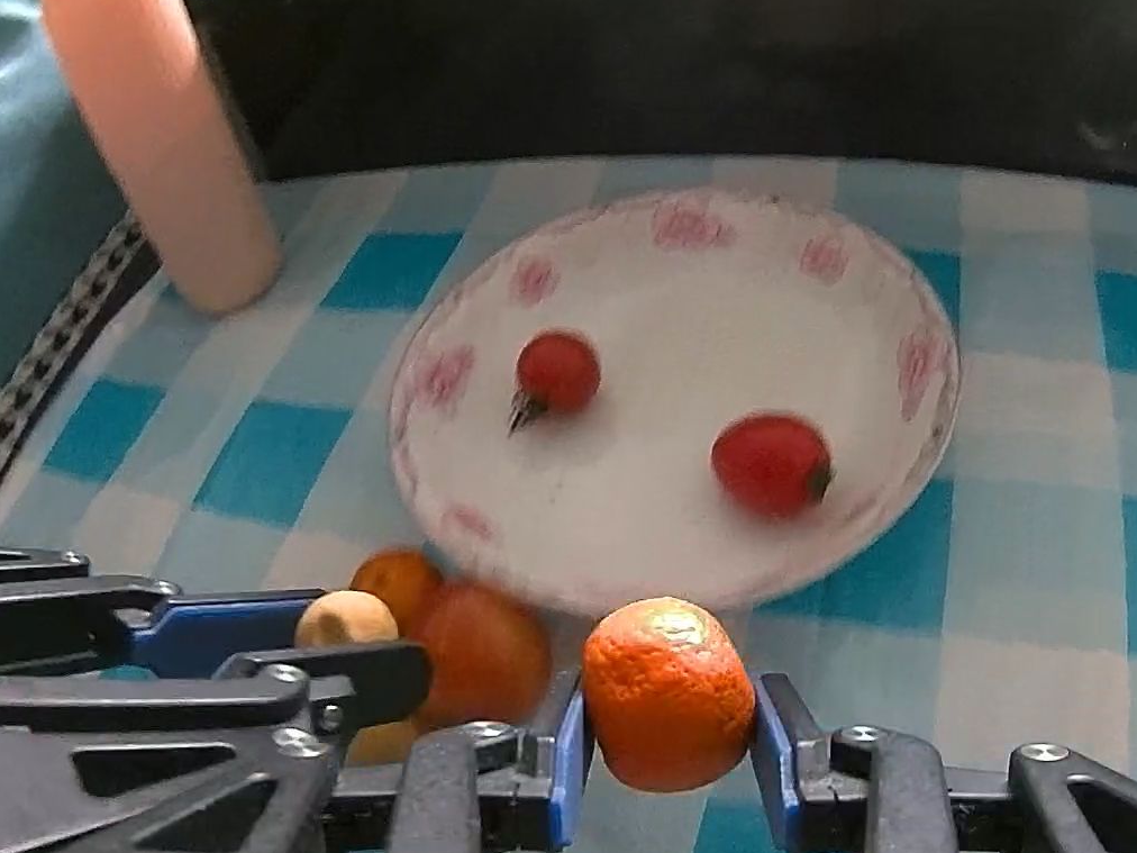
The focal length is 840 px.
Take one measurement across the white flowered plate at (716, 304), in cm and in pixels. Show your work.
Real span ≈ 17.8 cm
Opposite edges: (390, 413), (958, 389)
Span in the image = √((958 − 390)² + (413 − 389)²) = 569 px
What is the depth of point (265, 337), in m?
0.349
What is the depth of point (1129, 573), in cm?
22.6
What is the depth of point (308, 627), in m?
0.177
